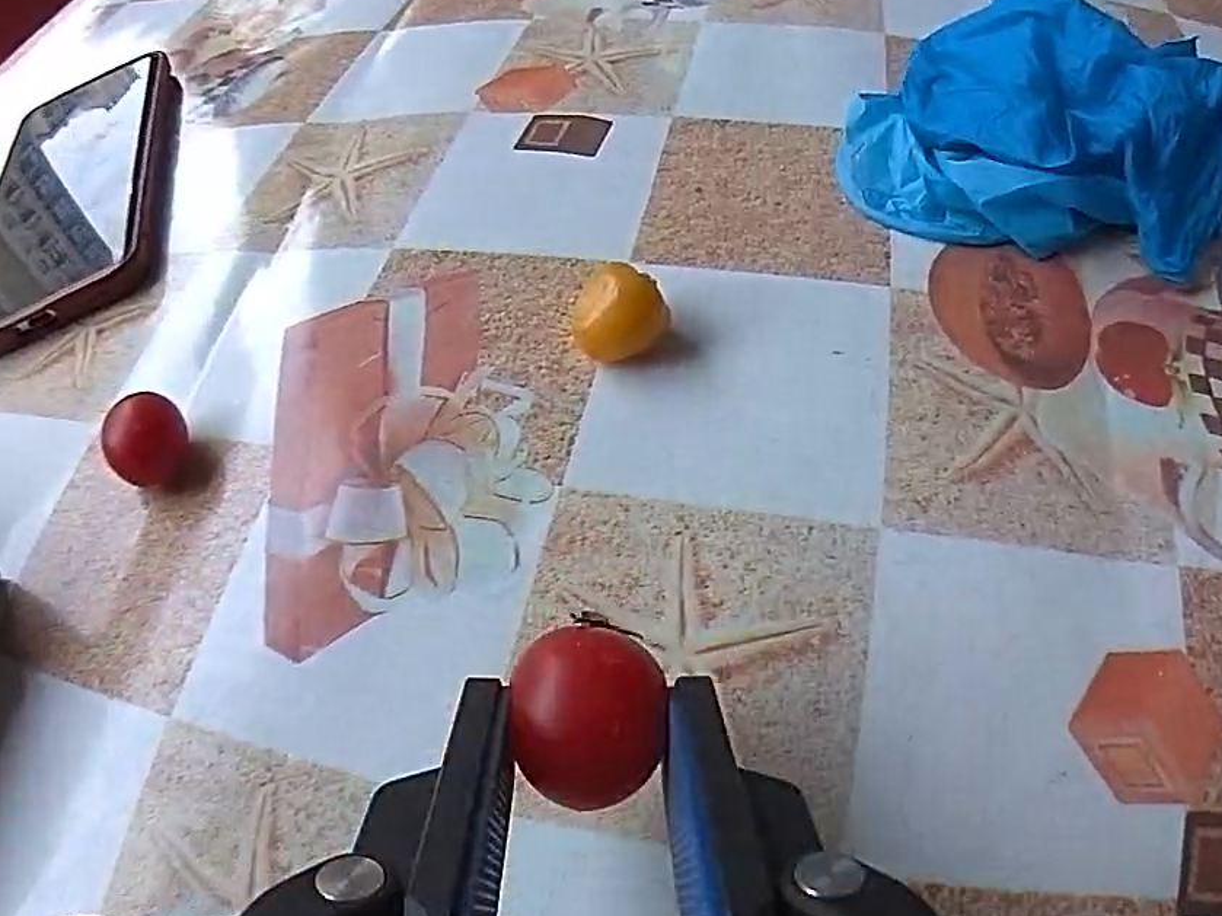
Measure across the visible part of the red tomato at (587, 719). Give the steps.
Actual size ≈ 2.5 cm
Opposite edges: (587, 625), (587, 808)
Apparent size = 808 - 625 = 183 px
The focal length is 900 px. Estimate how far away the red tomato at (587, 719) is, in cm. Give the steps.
Depth = focal length × actual size / apparent size = 900 × 2.5 / 183 = 12.3 cm
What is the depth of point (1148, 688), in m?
0.140
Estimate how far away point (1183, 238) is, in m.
0.185
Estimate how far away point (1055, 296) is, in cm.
19.5
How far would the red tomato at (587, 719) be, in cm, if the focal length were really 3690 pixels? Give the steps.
Depth = focal length × actual size / apparent size = 3690 × 2.5 / 183 = 50.4 cm
